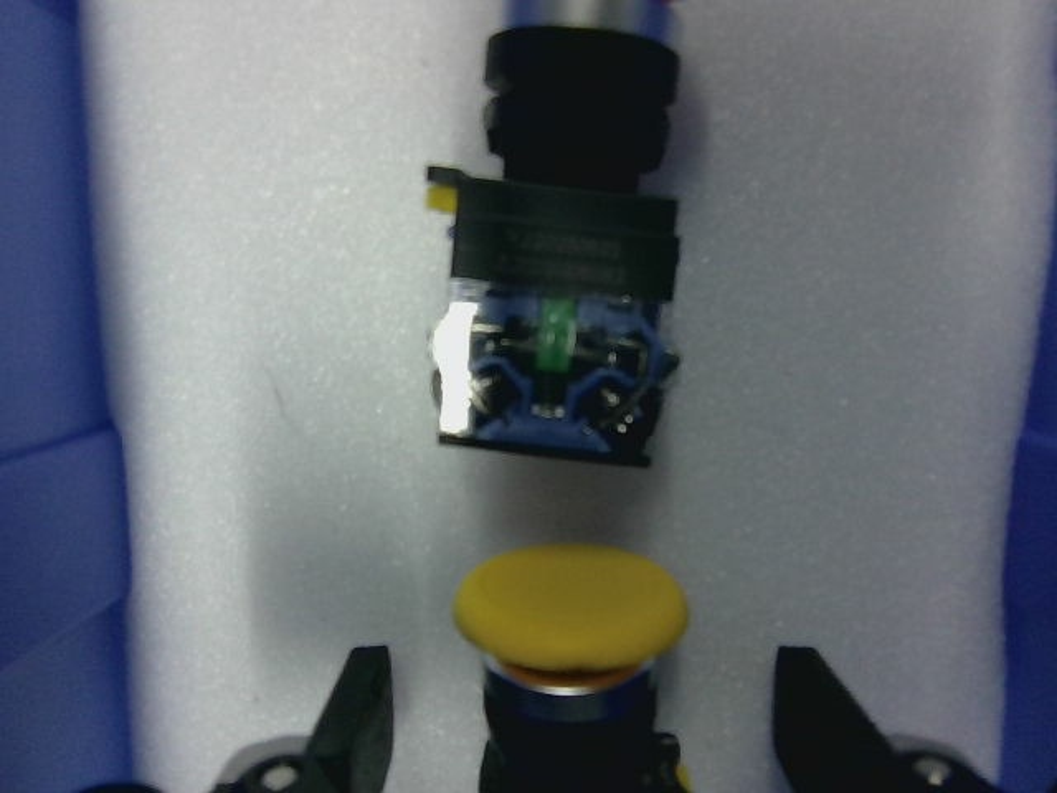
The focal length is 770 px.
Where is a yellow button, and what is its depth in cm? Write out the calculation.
Pixel: (545, 607)
Opposite edges: (455, 607), (686, 607)
Span in pixels = 686 - 455 = 231 px
True span ~ 3.9 cm
Distance = focal length * true span / span in pixels = 770 * 3.9 / 231 = 13.0 cm
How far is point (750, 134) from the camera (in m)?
0.136
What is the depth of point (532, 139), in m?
0.110
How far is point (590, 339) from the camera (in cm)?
11.2
